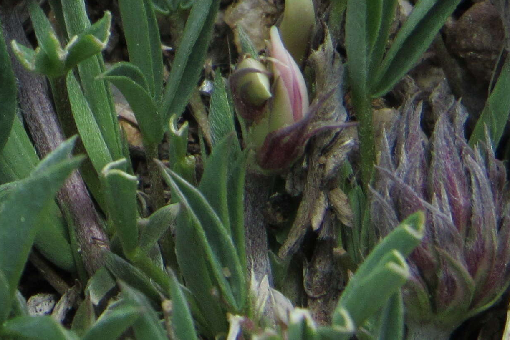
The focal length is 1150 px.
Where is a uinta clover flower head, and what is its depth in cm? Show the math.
Pixel: (450, 214)
Endpoints: (436, 92), (465, 318)
Apparent size = √((465 - 436)² + (318 - 92)²) = 228 px
Real size ≈ 1.7 cm
Depth = focal length × real size / apparent size = 1150 × 1.7 / 228 = 8.6 cm
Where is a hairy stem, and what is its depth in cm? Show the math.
Pixel: (51, 139)
Endpoints: (3, 7), (97, 267)
Apparent size = √((97 - 3)² + (267 - 7)²) = 276 px
Real size ≈ 2.3 cm
Depth = focal length × real size / apparent size = 1150 × 2.3 / 276 = 9.6 cm
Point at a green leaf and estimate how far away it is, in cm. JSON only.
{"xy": [196, 34], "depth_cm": 9.6}
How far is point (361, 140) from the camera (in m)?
0.10
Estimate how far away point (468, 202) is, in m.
0.09
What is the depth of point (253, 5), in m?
0.11
